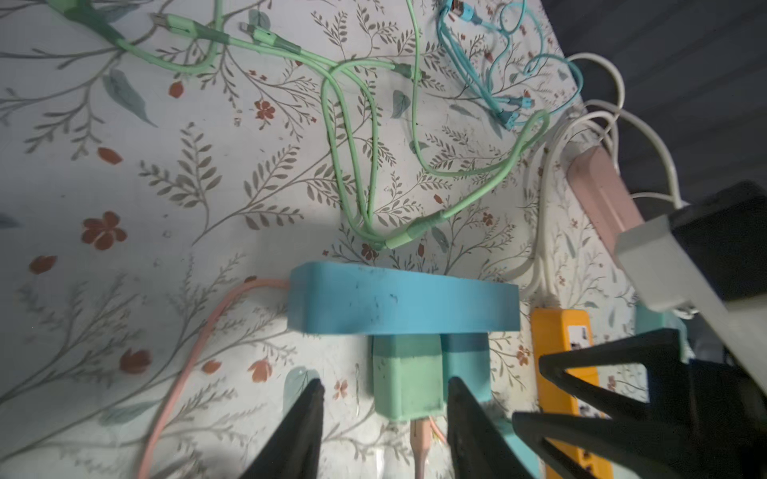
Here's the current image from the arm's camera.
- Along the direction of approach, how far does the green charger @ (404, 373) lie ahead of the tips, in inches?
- About 1.8in along the axis.
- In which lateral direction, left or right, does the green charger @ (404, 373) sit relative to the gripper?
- I'd say right.
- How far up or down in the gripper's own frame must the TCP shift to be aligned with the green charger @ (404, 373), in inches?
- You'd move 1.9in down.
